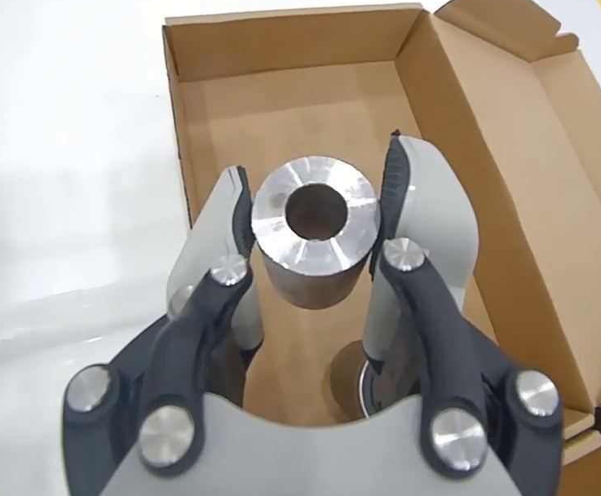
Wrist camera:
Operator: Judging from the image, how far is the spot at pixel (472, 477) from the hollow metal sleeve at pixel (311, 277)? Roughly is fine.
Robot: It comes to 60mm.
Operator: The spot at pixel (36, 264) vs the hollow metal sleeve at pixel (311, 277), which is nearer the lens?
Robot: The hollow metal sleeve at pixel (311, 277) is the nearer one.
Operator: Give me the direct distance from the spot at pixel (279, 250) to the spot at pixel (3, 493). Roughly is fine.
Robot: It's about 259mm.
